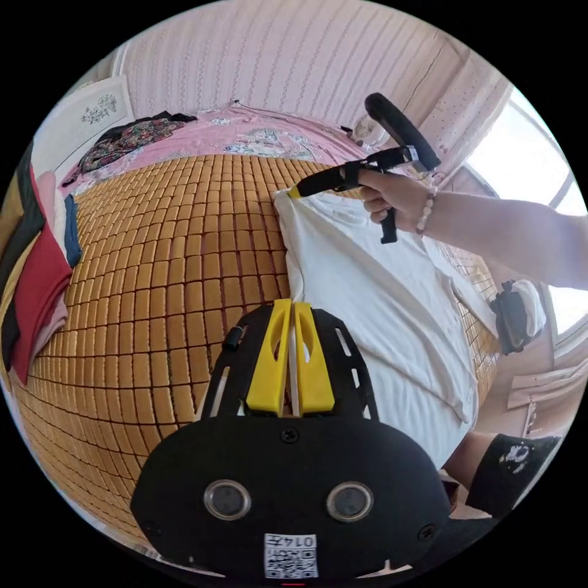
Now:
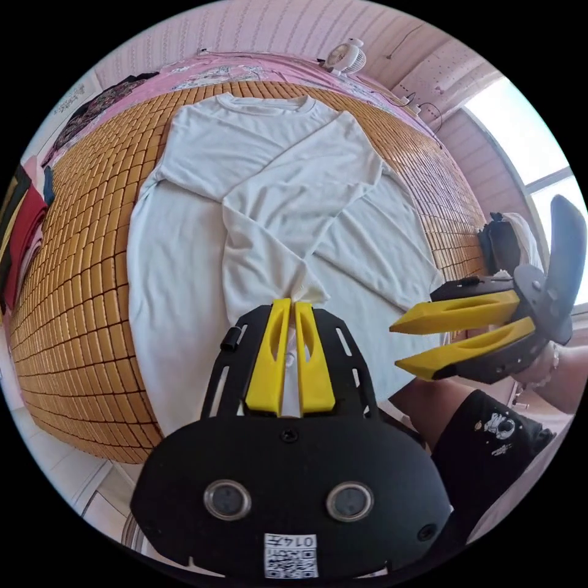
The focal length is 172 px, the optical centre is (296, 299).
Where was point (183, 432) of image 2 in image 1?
on the gripper
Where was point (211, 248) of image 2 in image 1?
hidden
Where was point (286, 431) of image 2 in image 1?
on the gripper
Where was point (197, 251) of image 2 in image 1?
hidden
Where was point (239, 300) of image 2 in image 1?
hidden
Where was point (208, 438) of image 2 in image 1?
on the gripper
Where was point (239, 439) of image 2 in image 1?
on the gripper
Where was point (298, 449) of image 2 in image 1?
on the gripper
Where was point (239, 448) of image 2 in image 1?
on the gripper
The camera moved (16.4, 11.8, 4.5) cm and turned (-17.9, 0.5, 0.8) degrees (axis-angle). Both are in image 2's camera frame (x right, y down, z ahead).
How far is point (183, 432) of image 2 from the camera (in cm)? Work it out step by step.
In image 1: it moves with the camera, so can't triangulate
Depth ≈ 4.2 cm
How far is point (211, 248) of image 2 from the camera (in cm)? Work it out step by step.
In image 1: hidden, so can't triangulate
Depth ≈ 17.2 cm
